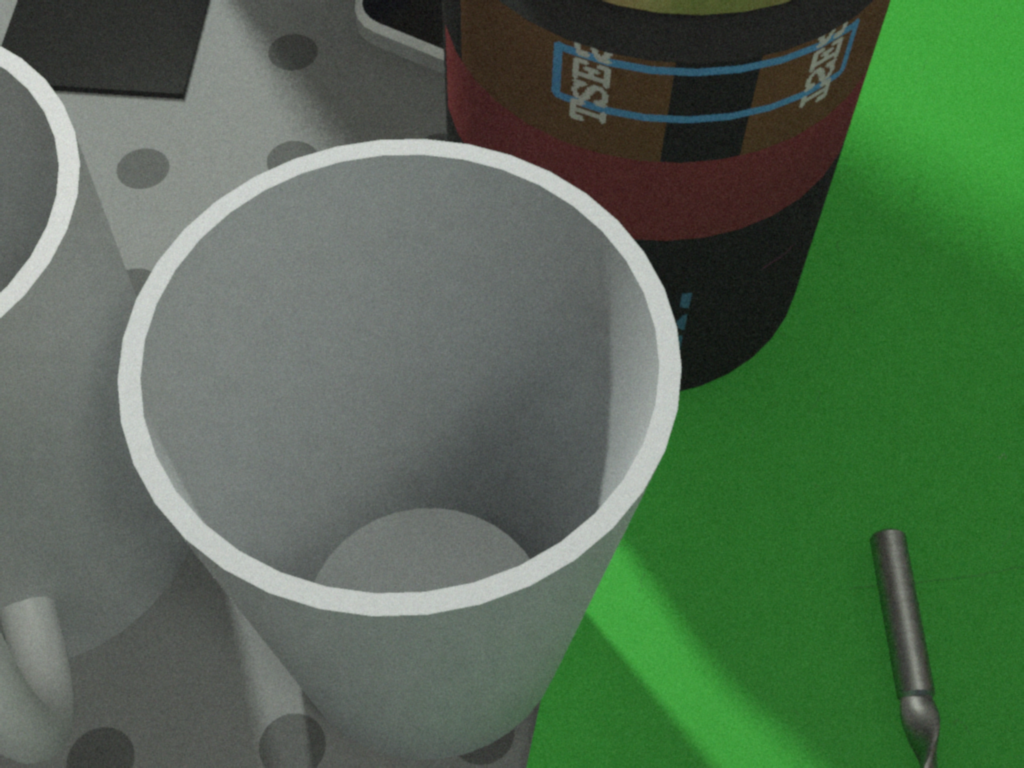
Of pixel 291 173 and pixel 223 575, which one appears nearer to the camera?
pixel 223 575

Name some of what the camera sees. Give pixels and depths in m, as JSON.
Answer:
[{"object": "cup", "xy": [404, 424], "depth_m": 0.268}]

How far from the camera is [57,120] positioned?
216mm

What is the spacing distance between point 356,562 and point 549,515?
0.04 m

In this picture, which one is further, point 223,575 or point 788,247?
point 788,247

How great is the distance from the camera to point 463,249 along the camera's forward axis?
0.23m

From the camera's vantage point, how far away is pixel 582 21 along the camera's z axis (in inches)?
8.59

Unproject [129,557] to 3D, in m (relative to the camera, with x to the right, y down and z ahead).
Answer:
(-0.073, 0.033, 0.268)

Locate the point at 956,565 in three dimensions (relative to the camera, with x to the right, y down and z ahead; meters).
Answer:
(0.092, 0.037, 0.291)

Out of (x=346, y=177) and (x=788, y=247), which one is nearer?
(x=346, y=177)

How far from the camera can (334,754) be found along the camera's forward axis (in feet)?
0.89

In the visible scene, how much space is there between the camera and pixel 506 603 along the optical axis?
181 mm

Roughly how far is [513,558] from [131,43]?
17.7cm

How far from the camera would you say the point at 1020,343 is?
31.9 centimetres

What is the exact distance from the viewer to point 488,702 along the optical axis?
23.3 cm

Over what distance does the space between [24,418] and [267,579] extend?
0.201ft

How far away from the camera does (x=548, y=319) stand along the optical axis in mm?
231

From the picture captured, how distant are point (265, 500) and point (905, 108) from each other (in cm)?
19.9
